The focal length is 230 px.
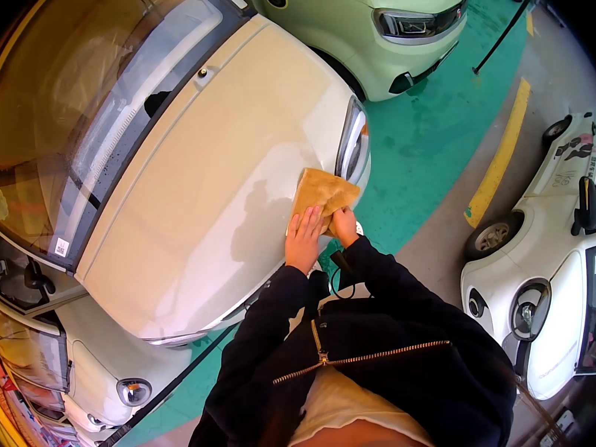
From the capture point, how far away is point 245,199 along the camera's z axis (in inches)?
28.16

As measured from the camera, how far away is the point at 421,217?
127.8 cm

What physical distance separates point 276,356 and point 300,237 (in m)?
0.30

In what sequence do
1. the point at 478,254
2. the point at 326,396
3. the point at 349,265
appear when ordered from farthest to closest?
the point at 478,254 → the point at 349,265 → the point at 326,396

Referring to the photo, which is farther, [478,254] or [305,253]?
[478,254]

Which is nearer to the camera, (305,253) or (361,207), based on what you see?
(305,253)

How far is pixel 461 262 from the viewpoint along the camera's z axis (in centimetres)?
115.2

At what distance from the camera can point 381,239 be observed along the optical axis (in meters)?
1.32

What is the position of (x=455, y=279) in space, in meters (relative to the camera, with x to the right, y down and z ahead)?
(0.993, 0.330, 1.159)

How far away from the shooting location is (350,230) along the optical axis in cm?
53.1

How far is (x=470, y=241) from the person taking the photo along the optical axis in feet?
3.73

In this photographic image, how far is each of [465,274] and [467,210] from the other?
0.46m

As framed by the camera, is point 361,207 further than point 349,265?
Yes

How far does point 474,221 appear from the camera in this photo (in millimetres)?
1203

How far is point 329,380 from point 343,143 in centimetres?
49.4

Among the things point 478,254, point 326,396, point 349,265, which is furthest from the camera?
point 478,254

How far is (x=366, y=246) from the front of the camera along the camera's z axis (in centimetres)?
49.1

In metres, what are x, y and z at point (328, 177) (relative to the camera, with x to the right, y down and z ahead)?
(0.073, -0.108, 0.528)

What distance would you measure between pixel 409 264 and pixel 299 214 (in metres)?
1.09

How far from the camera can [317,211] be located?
1.853 feet

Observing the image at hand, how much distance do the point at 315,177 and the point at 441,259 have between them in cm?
117.2

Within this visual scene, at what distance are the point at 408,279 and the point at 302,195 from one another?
0.31 metres

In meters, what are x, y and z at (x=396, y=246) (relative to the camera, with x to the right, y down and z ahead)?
(0.606, 0.135, 1.313)
